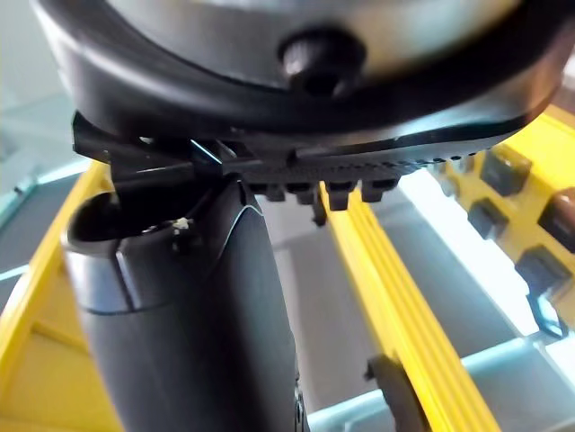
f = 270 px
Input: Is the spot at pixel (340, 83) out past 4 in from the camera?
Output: No.
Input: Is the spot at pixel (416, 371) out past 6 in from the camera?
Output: Yes.
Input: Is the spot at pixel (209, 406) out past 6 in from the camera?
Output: No.
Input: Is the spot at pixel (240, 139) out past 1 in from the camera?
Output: Yes.
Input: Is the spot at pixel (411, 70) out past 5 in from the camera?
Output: No.
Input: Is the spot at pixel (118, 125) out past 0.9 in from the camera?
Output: Yes.
